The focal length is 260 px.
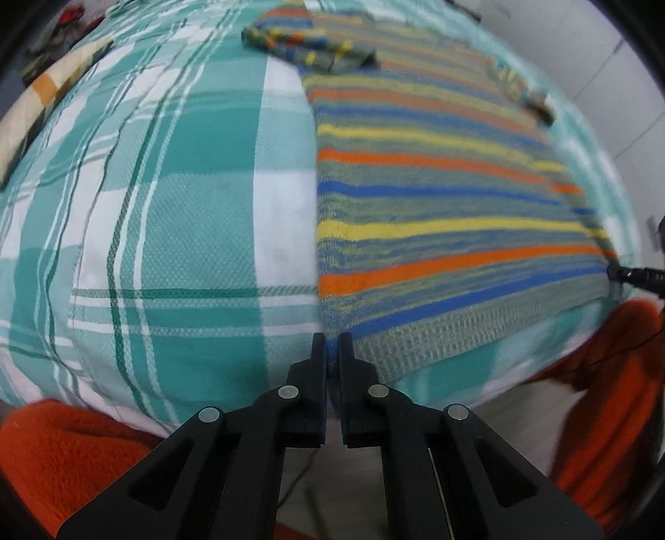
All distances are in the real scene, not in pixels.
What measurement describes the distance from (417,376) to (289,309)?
0.262 ft

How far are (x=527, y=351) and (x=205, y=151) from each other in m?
0.28

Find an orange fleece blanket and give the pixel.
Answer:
(62,453)

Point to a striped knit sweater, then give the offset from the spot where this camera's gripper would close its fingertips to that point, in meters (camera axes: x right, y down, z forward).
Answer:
[437,200], offset (0.069, -0.082, 0.017)

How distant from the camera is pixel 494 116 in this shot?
19.7cm

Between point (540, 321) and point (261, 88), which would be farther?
point (261, 88)

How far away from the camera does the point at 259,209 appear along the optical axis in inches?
5.33

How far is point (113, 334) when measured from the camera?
105 mm

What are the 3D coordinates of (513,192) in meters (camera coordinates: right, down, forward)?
(0.152, -0.067, 0.163)

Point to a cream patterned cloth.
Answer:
(42, 108)

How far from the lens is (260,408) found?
68mm

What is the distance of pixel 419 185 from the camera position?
0.490 ft

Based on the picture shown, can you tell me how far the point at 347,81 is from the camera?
181 mm

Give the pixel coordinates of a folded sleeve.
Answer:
[308, 46]

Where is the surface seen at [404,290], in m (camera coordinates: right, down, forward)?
(0.040, 0.009, 0.132)

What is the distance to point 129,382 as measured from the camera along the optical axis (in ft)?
0.35

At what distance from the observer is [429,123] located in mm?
172

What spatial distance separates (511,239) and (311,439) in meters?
0.17

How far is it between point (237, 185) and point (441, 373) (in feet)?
0.54

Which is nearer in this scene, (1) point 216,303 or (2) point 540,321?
(1) point 216,303
